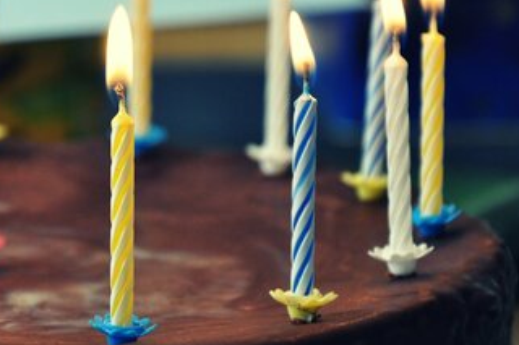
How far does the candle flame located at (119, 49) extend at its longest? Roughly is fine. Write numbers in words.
Two centimetres.

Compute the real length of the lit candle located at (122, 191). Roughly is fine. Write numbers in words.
Eight centimetres.

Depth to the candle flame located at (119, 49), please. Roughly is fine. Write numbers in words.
Eighty-two centimetres.

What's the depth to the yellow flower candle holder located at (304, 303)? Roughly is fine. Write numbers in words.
Eighty-two centimetres.

